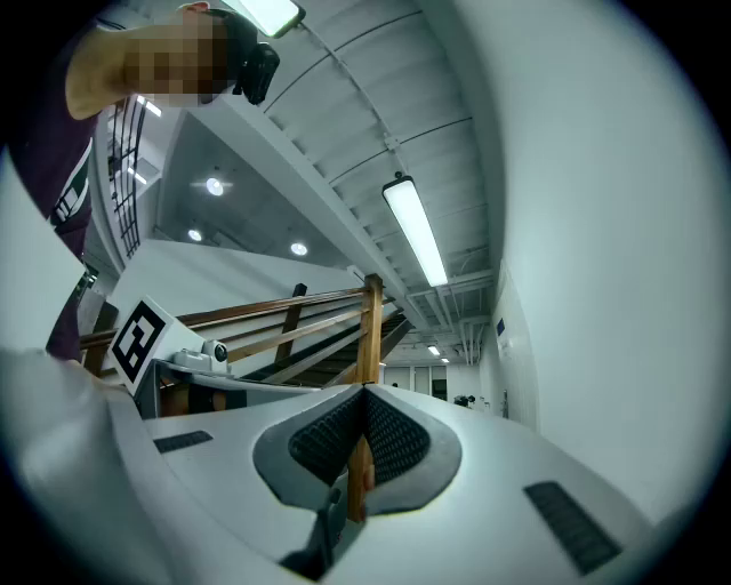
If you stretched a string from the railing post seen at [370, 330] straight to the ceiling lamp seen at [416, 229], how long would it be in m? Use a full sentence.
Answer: The railing post seen at [370, 330] and the ceiling lamp seen at [416, 229] are 0.95m apart.
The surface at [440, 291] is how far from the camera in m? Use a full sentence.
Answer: The picture puts the surface at [440, 291] at a depth of 2.01m.
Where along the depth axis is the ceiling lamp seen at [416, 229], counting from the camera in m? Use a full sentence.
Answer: Measured from the camera, the ceiling lamp seen at [416, 229] is 1.16m away.
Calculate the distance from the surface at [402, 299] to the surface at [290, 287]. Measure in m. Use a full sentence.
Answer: A string stretched from the surface at [402, 299] to the surface at [290, 287] would measure 1.73m.
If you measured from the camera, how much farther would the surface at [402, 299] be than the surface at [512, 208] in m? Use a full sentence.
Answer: Behind the surface at [512, 208], at a greater camera distance, sits the surface at [402, 299], by 1.59m.
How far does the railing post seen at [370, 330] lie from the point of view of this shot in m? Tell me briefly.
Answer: The railing post seen at [370, 330] sits 1.57m from the camera.
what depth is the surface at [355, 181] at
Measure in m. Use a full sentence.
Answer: The picture puts the surface at [355, 181] at a depth of 1.21m.
